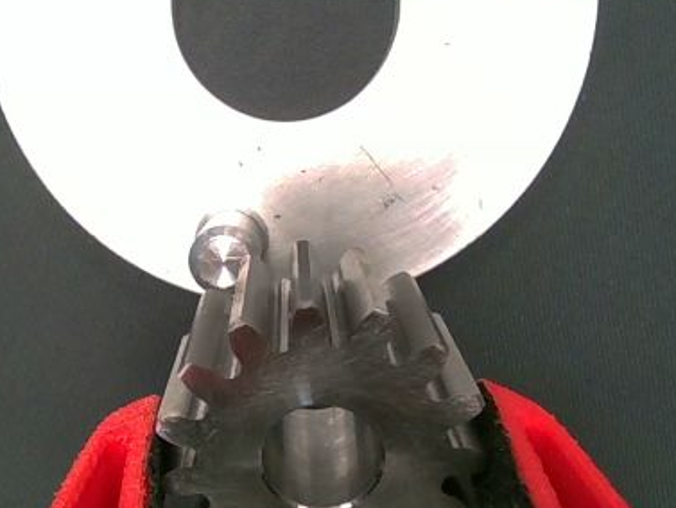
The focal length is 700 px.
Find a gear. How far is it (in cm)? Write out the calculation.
Position in the image: (321, 401)
Endpoints: (183, 494), (454, 347)
Span in the image = sqrt((454 - 183)^2 + (494 - 347)^2) = 308 px
Physical span: about 3.8 cm
Distance from the camera = focal length * physical span / span in the image = 700 * 3.8 / 308 = 8.6 cm
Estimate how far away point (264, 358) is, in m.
0.080
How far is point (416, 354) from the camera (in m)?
0.079
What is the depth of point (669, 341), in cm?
17.2
